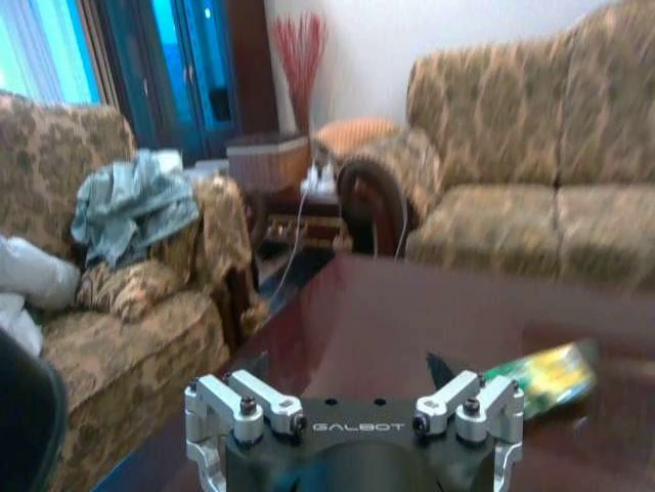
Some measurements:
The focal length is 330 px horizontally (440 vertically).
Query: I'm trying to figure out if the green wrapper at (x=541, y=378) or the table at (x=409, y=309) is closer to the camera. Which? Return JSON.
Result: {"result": "green wrapper"}
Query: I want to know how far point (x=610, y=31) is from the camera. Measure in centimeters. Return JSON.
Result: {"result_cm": 139.8}
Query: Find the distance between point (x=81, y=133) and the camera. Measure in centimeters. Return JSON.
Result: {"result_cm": 131.1}
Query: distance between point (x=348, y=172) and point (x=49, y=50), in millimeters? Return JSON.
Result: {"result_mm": 2793}
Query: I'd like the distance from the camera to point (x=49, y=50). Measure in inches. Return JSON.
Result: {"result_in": 104.5}
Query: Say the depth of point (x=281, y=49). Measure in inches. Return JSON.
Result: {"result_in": 88.0}
